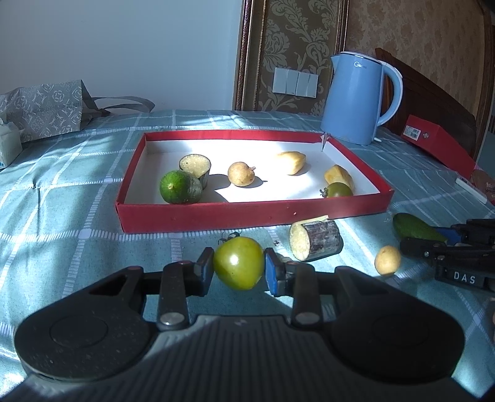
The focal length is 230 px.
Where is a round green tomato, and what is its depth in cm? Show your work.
Location: (238, 260)
Opposite edges: (238, 236), (238, 289)
Apparent size = 289 - 236 = 53 px
Physical size ≈ 3.3 cm
Distance from the camera = focal length * physical size / apparent size = 230 * 3.3 / 53 = 14.3 cm
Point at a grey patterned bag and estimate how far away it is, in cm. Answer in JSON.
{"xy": [52, 112], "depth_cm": 36.2}
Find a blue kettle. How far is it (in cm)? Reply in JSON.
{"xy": [351, 117], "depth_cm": 50.4}
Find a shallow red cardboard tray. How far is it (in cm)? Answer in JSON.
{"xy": [155, 216], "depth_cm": 18.7}
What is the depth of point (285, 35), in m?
0.619
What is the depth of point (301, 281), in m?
0.083
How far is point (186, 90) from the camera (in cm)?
67.7
